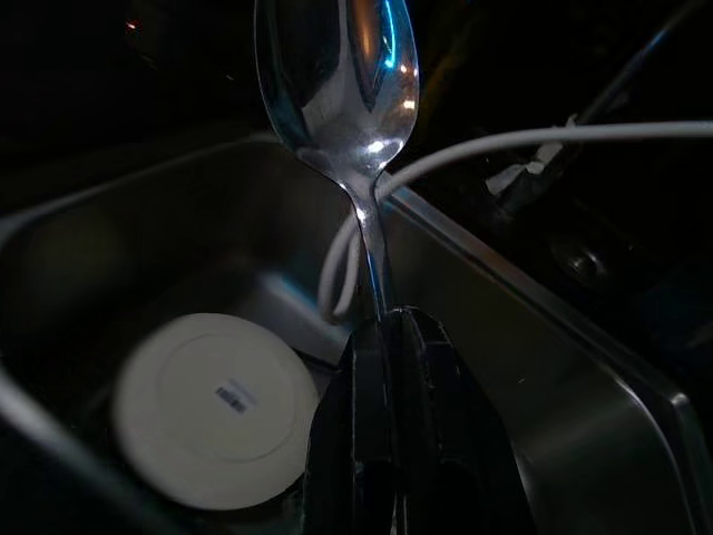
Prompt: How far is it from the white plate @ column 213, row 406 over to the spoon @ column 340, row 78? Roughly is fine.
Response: Approximately 38cm.

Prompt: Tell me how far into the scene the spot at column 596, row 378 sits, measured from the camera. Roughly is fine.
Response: 41cm from the camera.

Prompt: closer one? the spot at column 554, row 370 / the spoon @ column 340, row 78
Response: The spoon @ column 340, row 78 is in front.

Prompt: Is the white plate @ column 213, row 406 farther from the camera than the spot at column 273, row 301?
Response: no

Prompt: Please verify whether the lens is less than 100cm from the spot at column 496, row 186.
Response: yes

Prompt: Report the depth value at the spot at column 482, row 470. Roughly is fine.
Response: Around 7cm.

